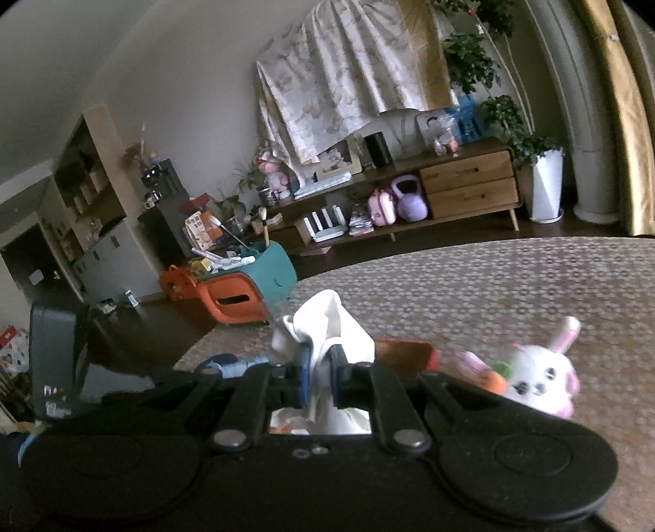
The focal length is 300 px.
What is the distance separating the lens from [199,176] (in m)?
2.401

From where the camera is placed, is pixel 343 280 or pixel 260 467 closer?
pixel 260 467

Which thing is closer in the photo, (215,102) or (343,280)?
(343,280)

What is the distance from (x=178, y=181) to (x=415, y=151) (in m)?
2.077

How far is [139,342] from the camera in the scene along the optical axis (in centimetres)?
235.9

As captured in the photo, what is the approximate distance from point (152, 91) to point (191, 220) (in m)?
1.338

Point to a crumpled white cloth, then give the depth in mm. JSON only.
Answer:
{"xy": [328, 323], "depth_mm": 146}

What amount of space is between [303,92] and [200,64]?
970 millimetres

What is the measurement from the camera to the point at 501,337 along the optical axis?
0.365 meters

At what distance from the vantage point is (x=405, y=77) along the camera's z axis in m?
1.385

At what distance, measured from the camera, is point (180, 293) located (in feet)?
8.992

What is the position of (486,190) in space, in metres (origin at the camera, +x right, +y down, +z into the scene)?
(0.861, -0.460, 1.380)

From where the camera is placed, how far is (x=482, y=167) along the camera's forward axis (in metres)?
1.327

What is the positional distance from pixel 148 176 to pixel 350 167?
1.964 m

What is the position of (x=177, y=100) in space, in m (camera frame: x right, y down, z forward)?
(-1.221, -1.510, 2.052)

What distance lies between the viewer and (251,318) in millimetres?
657

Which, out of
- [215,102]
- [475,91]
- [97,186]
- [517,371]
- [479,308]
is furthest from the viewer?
[97,186]

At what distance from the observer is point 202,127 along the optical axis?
2119mm
